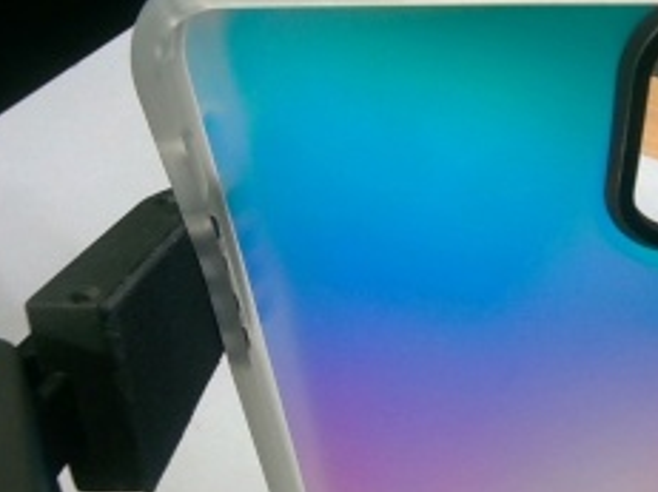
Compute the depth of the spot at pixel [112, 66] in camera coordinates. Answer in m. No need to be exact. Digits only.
0.60
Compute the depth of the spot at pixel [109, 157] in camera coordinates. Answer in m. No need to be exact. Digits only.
0.51
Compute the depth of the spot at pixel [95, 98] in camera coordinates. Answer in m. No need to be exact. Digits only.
0.57
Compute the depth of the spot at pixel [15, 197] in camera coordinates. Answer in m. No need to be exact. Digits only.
0.51
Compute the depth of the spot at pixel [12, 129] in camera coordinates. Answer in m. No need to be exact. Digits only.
0.57
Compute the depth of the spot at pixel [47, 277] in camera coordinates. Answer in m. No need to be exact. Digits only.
0.45
